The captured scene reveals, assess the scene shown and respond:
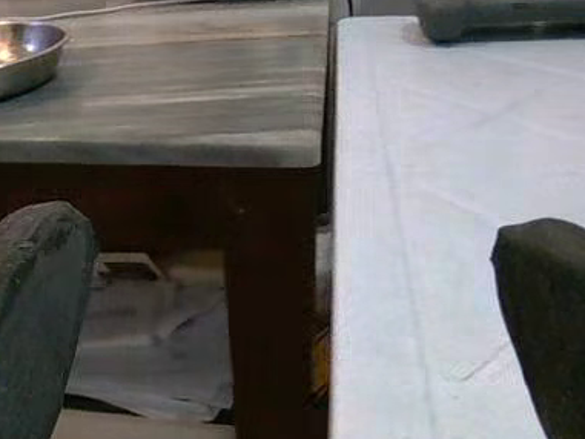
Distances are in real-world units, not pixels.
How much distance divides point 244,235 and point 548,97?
22.3 cm

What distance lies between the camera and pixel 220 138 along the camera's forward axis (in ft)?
1.23

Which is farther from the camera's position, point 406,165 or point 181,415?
point 181,415

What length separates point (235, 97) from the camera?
0.43 m

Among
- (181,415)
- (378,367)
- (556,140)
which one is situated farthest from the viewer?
(181,415)

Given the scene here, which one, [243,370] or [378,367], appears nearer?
[378,367]

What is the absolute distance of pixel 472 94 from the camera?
0.44m

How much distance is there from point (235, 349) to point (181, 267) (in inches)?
21.68

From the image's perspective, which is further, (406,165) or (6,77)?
(6,77)

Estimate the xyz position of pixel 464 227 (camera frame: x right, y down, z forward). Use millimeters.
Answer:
(74, 3, 283)

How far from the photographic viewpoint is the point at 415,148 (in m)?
0.36

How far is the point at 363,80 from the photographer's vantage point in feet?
1.56

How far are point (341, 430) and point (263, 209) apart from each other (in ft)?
0.78

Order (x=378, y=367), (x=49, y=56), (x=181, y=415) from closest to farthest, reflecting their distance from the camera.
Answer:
(x=378, y=367) → (x=49, y=56) → (x=181, y=415)

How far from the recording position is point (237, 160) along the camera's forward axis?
37.8 centimetres

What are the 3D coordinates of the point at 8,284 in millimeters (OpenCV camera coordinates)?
(-32, 7, 68)

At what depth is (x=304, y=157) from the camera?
37.3cm

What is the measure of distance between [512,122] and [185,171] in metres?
0.20

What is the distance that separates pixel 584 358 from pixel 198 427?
83.4 centimetres

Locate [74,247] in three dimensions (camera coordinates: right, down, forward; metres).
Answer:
(-0.032, 0.004, 0.088)

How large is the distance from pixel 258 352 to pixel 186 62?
0.798ft

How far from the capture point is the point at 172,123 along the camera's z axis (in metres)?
0.40

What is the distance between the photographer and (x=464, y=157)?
350mm
